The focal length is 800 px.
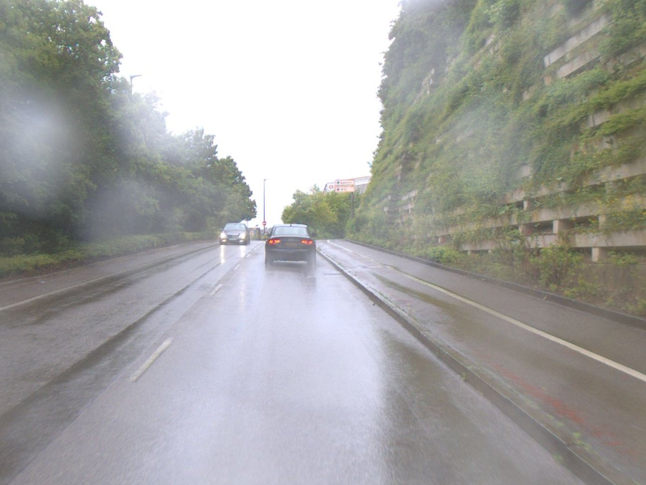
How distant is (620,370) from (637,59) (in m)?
9.92

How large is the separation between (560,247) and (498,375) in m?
9.19

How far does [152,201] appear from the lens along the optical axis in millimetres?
40062

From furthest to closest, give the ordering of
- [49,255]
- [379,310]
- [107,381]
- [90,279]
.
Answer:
[49,255], [90,279], [379,310], [107,381]

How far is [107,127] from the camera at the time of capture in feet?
97.4

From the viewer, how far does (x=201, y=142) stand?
216ft

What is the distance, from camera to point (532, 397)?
651 centimetres

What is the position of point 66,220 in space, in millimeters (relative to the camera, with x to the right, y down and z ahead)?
(-8655, -702, 26695)

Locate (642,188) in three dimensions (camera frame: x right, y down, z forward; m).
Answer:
(5.30, -0.85, 13.41)

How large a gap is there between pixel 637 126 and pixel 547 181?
12.4ft

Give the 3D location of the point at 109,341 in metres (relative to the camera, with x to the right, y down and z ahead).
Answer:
(-2.66, 1.17, 9.94)

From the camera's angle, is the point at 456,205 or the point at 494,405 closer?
the point at 494,405

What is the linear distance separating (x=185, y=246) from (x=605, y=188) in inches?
1328

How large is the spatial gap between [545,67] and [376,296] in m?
9.57

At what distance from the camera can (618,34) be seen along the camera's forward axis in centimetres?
1605

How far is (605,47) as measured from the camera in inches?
640

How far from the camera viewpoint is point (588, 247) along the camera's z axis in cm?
1600

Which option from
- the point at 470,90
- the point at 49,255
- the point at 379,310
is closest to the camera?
the point at 379,310

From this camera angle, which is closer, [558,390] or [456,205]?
[558,390]

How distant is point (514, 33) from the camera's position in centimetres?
2390

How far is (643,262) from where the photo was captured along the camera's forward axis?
11.3 meters

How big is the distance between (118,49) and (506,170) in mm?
14577

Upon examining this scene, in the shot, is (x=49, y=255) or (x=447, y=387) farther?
(x=49, y=255)
